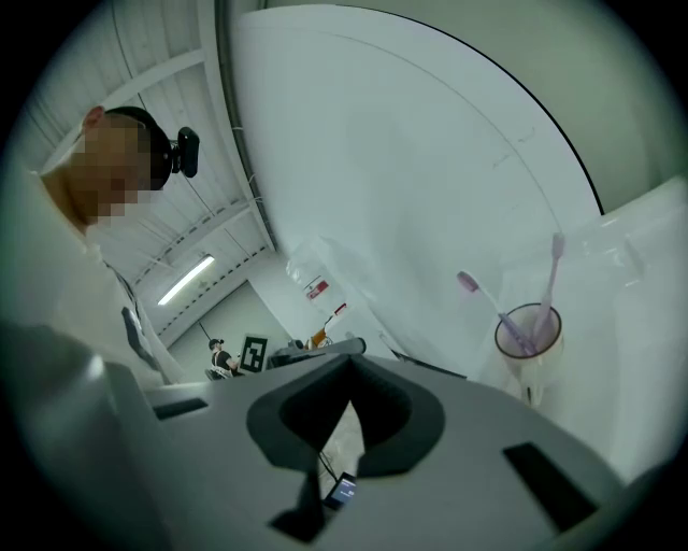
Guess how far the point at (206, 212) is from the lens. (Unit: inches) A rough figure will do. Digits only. 66
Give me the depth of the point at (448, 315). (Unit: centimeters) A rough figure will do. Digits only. 61
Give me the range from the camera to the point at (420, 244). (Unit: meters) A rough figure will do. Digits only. 0.52
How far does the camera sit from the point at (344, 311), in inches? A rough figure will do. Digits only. 44
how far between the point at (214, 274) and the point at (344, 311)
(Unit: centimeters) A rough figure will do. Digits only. 340
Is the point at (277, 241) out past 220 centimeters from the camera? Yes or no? Yes
